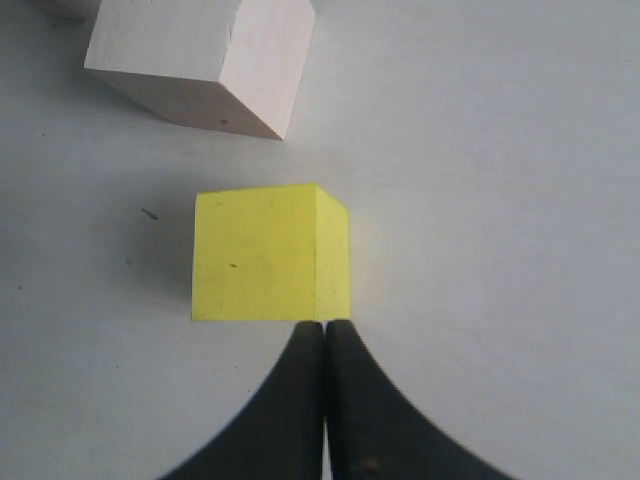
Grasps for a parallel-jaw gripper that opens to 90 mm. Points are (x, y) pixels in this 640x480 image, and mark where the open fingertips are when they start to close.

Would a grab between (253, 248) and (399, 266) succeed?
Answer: No

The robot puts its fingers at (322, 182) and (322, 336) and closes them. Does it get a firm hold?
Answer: Yes

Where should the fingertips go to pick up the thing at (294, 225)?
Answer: [[234, 338], [318, 180]]

